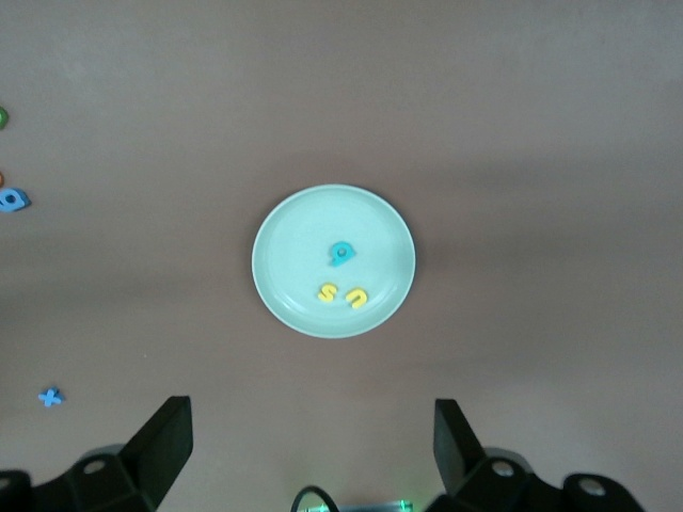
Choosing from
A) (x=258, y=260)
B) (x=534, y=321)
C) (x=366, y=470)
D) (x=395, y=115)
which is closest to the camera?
(x=395, y=115)

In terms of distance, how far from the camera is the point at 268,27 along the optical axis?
43.0 centimetres

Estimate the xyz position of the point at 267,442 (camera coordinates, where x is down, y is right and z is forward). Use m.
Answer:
(0.279, -0.116, 0.622)

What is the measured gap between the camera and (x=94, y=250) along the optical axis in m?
0.506

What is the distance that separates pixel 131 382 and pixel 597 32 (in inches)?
28.48

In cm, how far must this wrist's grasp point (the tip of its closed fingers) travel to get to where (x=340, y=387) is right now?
44.8

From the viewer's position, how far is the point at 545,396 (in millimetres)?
613

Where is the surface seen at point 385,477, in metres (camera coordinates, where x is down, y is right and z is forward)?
(0.352, 0.067, 0.657)

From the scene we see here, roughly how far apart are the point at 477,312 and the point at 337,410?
24.8cm

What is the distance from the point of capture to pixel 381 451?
0.638 metres

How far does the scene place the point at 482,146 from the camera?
1.585 ft

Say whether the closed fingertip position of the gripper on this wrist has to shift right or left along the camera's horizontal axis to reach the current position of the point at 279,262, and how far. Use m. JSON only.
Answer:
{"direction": "left", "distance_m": 0.071}

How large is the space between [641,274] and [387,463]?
45.8cm

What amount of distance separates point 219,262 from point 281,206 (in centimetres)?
11.8

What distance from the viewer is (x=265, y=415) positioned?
605mm

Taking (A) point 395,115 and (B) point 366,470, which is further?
(B) point 366,470

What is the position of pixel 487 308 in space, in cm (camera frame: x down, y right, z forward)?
(6.9, 19.3, 55.8)

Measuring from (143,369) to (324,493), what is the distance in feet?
1.138

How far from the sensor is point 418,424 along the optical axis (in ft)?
2.040

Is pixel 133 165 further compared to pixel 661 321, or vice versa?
pixel 661 321

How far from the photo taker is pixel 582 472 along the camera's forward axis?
0.670 m

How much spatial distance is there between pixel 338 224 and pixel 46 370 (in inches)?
17.78

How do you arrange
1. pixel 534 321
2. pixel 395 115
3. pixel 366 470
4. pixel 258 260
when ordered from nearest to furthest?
pixel 395 115, pixel 258 260, pixel 534 321, pixel 366 470

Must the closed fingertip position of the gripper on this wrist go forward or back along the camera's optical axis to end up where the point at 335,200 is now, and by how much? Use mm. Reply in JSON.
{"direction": "forward", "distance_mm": 326}

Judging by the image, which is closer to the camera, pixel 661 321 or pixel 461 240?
pixel 461 240

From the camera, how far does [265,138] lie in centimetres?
46.9

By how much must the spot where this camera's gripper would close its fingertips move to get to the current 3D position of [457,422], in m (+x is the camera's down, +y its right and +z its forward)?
(-0.009, 0.046, -0.037)
